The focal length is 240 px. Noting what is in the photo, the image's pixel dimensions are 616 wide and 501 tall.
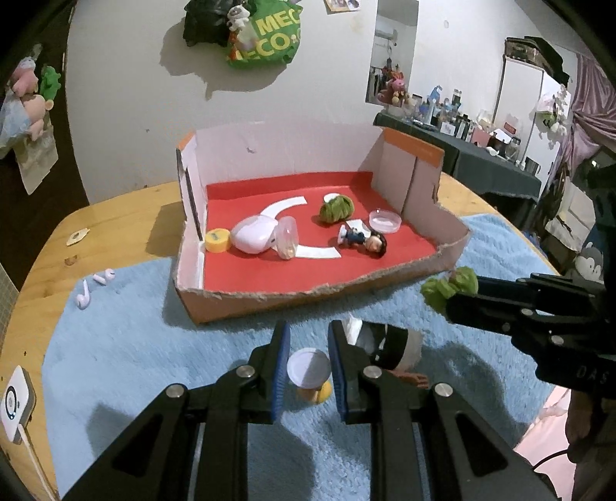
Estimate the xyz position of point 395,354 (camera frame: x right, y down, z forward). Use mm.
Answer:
(62, 61, 151)

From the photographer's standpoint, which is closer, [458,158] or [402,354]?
[402,354]

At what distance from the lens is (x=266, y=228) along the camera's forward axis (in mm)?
228

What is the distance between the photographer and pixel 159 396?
0.060m

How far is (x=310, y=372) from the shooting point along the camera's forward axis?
10.1 cm

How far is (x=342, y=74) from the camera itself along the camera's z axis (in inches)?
37.96

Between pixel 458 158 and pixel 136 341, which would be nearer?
pixel 136 341

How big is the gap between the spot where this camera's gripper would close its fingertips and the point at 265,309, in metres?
0.052

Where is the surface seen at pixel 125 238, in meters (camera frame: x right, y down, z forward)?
(-0.257, -0.041, 0.257)

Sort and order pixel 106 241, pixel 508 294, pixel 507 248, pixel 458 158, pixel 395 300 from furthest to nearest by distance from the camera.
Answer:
pixel 458 158, pixel 507 248, pixel 106 241, pixel 395 300, pixel 508 294

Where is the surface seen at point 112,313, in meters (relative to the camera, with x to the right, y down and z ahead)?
(-0.190, 0.045, 0.167)

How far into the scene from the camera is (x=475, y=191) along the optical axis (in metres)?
0.882

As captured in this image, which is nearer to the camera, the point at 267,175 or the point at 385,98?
the point at 267,175

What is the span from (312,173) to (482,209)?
38.5 centimetres

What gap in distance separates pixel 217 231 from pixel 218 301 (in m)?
0.114

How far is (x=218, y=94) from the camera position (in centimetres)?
89.1

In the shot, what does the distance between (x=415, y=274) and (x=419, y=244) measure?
58 millimetres

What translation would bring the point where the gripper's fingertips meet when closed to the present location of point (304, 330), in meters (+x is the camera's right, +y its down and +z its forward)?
(-0.003, 0.014, 0.049)

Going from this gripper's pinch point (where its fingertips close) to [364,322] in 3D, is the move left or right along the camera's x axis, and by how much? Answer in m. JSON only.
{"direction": "right", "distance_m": 0.041}

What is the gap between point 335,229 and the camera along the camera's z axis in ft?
0.906

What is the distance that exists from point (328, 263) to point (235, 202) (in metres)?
0.167

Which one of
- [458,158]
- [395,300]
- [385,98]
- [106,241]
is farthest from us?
[385,98]

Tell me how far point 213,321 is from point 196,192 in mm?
151

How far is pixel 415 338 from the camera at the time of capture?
0.159 meters

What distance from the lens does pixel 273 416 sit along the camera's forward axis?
0.068m

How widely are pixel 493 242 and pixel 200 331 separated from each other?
417mm

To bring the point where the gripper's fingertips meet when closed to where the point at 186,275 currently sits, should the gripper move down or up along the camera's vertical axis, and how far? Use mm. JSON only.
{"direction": "up", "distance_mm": 28}
